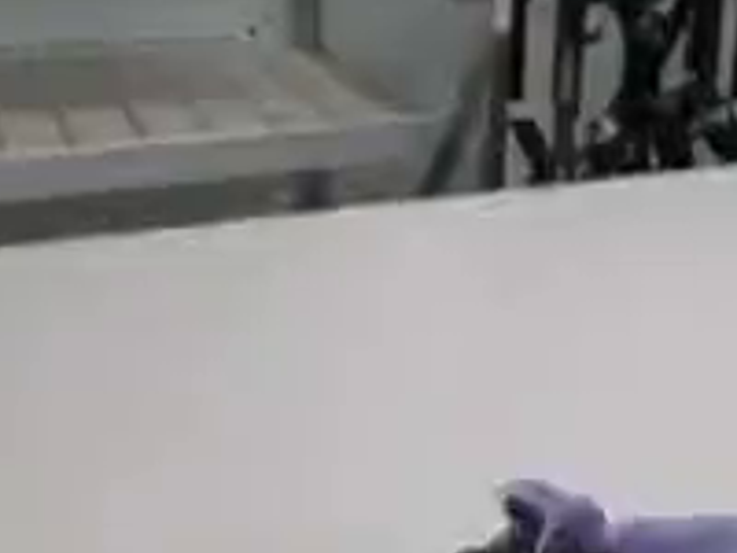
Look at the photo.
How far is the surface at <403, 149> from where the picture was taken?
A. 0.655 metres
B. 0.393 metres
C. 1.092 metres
C
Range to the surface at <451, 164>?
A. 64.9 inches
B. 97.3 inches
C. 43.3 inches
C
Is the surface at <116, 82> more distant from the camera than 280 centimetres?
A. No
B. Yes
A
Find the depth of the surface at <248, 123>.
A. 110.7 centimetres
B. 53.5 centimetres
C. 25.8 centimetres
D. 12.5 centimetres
A
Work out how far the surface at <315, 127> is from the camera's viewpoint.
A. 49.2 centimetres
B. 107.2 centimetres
B
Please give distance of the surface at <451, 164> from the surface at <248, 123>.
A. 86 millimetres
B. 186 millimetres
B
